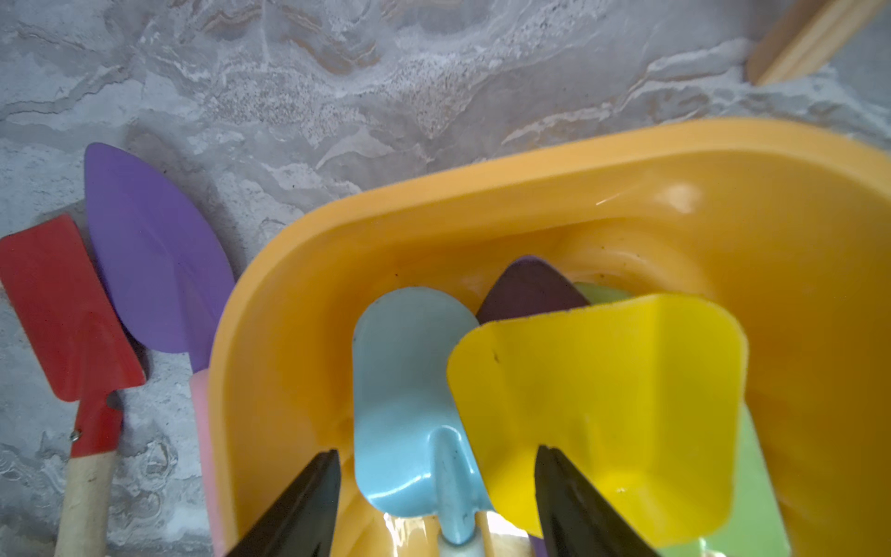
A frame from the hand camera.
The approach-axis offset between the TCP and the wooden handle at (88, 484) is 3 cm.
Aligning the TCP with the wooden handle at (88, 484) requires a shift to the left.
